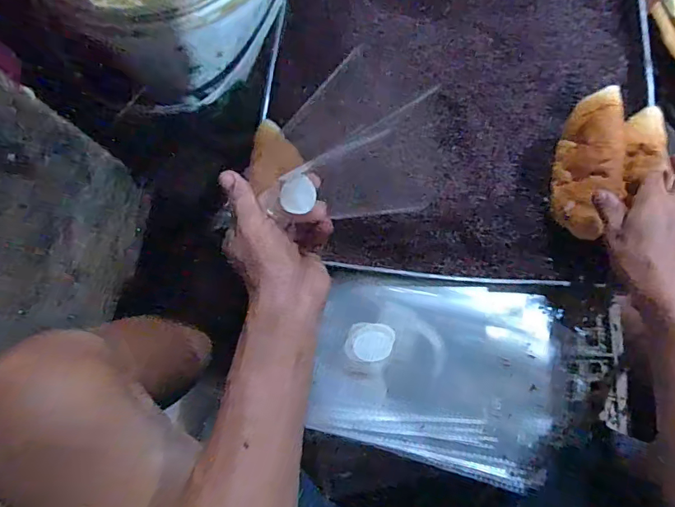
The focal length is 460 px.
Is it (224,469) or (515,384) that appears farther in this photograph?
(515,384)

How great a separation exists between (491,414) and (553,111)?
0.34m

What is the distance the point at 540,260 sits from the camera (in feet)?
1.60

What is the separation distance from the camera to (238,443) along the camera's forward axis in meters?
0.30

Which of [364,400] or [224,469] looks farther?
[364,400]

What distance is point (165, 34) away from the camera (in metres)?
0.52

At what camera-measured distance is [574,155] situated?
1.506 ft

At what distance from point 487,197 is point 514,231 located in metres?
0.05

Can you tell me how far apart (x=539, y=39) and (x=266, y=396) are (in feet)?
1.67

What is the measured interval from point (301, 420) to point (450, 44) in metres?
0.44

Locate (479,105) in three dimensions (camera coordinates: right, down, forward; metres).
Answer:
(0.164, -0.168, 0.508)

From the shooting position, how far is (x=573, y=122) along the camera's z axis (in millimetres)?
465

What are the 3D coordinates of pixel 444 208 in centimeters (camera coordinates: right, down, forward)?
(12.1, -4.9, 50.2)

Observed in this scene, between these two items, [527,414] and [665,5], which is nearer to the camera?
[527,414]

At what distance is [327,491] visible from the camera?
41.0cm

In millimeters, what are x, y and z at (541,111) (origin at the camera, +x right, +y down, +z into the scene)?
(235, -162, 501)

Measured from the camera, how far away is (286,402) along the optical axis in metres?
0.32

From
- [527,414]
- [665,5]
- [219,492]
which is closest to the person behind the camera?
[219,492]

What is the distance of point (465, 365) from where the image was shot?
454mm

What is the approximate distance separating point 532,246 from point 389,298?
17.0 centimetres

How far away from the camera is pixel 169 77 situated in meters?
0.55

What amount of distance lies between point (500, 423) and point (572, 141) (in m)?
0.30

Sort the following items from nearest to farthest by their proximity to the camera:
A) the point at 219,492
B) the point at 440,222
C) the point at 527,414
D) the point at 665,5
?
the point at 219,492 < the point at 527,414 < the point at 440,222 < the point at 665,5
